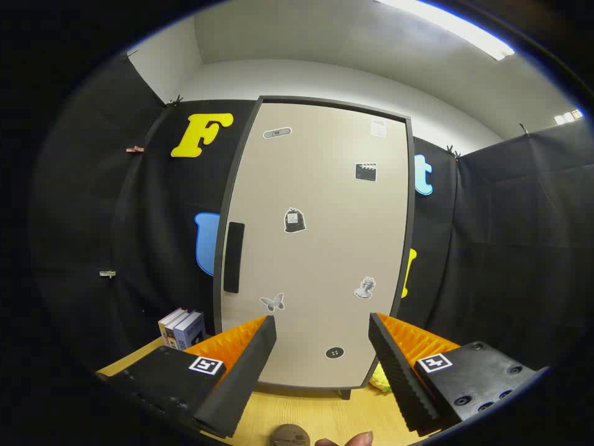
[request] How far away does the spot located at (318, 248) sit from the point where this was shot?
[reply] 39.2 centimetres
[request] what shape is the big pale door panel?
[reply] a tall rectangle
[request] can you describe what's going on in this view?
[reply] a gripper with orange and black fingers is facing a tall beige cabinet door with a dark frame, a black handle and several black-and-white stickers. black cloth hangs behind it with colourful letters on it, and there are some books at the lower left on a light wood surface.
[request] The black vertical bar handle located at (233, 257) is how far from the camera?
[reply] 39.2 centimetres
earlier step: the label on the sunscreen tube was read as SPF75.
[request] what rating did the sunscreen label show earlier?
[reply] the sunscreen label showed SPF75.
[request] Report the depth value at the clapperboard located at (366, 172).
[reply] 40.3 centimetres
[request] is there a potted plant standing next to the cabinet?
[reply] no, there isn't
